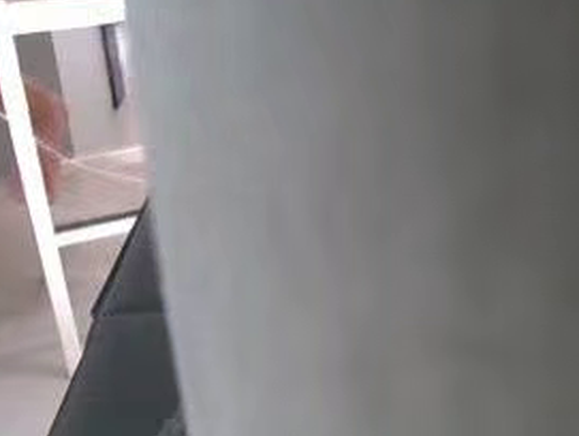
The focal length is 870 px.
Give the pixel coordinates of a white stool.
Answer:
(56, 11)

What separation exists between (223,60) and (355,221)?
0.47 inches

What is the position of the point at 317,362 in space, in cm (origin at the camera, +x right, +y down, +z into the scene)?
(0.2, 0.9, 5.4)

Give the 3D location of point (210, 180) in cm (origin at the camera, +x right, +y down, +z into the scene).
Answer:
(-0.5, -0.2, 5.5)

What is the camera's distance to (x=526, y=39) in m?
0.043

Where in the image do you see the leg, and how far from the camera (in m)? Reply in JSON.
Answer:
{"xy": [569, 227], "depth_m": 0.046}

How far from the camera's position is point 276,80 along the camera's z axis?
49 millimetres

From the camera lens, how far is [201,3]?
0.050 m

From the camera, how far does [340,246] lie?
0.050m

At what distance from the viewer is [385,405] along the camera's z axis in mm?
53

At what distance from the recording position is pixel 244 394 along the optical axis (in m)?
0.059

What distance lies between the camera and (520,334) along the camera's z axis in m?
0.049

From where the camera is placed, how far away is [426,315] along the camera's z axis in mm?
50
